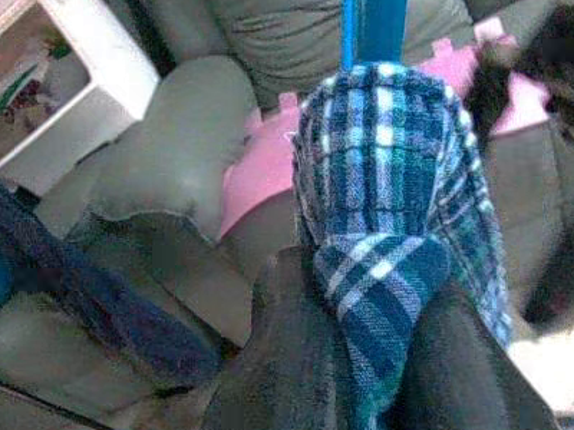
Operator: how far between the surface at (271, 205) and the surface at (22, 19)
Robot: around 66.2 cm
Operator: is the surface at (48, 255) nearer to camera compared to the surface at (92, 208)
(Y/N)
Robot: Y
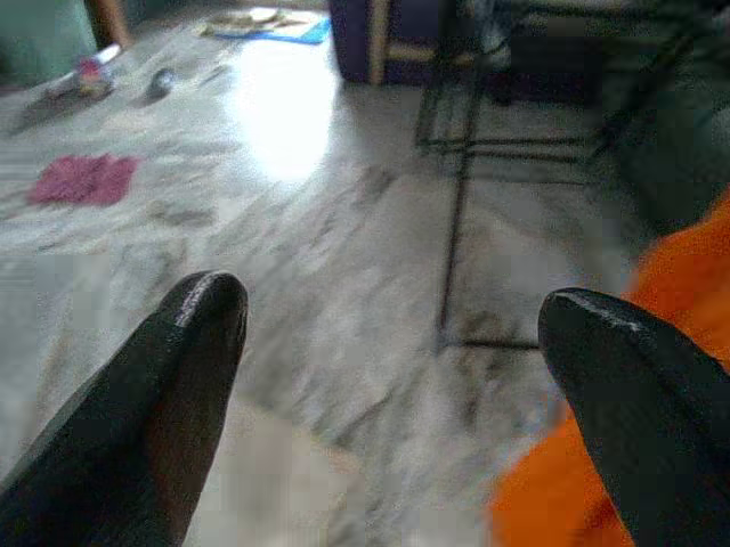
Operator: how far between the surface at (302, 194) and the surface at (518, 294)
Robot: around 62.4 cm
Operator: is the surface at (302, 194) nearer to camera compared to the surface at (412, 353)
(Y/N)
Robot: N
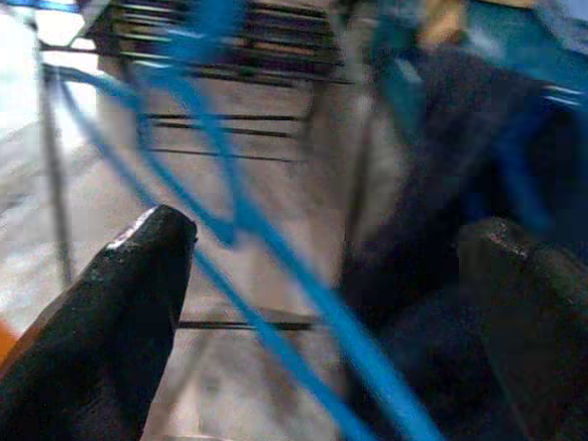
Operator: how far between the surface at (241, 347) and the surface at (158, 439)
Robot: around 23.8 cm
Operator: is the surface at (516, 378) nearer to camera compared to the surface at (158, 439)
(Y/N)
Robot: Y
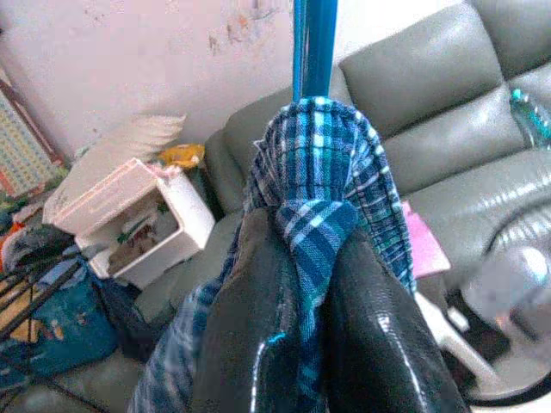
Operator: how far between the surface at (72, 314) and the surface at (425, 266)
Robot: around 103.1 cm
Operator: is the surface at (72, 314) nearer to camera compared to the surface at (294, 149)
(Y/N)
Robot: N
